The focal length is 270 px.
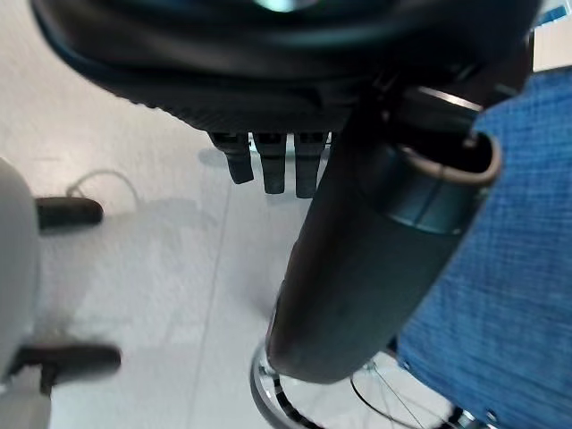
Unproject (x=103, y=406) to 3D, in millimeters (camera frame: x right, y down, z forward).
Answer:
(-391, 361, 543)

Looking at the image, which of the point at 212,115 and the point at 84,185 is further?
the point at 84,185

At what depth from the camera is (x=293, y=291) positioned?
78mm

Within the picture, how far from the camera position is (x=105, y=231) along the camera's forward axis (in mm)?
538

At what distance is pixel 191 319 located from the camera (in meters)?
0.601

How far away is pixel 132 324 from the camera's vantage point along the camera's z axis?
560 mm

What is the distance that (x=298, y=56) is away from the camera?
0.165 feet

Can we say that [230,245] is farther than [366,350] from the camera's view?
Yes

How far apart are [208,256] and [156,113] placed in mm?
315

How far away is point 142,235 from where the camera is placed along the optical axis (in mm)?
559

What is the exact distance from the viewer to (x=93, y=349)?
524mm

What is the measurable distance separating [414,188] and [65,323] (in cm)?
68.8

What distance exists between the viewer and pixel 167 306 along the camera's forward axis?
0.581 meters

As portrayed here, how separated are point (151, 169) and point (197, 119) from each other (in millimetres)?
556

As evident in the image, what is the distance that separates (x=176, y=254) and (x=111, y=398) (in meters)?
0.313

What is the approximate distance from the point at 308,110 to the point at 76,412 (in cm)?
73.8

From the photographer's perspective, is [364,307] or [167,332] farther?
[167,332]

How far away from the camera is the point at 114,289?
546 millimetres

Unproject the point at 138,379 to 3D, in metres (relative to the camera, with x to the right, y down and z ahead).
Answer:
(-0.332, 0.319, 0.567)

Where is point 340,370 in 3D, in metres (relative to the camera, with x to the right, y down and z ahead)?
(0.013, 0.046, 0.086)
